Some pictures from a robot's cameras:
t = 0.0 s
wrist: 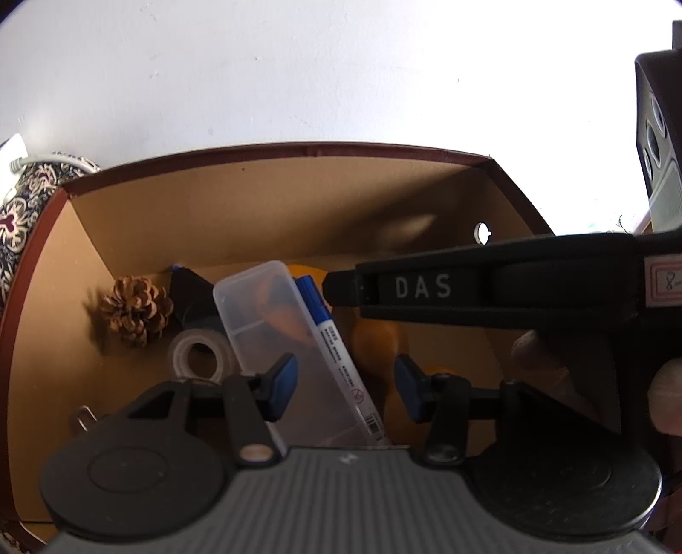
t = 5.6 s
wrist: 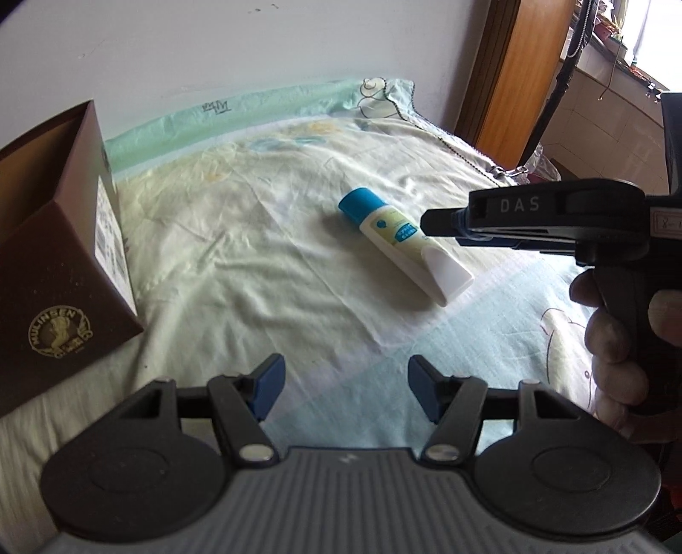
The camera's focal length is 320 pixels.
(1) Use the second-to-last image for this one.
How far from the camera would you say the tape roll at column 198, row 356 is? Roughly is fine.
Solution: 19 cm
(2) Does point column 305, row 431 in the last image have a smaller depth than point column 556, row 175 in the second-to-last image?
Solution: yes
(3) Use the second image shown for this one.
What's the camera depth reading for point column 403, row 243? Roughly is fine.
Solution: 23 cm
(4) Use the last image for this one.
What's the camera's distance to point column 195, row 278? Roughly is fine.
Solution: 21 cm
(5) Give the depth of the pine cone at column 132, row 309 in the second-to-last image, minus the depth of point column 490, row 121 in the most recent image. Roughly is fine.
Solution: -39 cm
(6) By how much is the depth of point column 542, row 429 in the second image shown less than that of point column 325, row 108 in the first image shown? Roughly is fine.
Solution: 16 cm
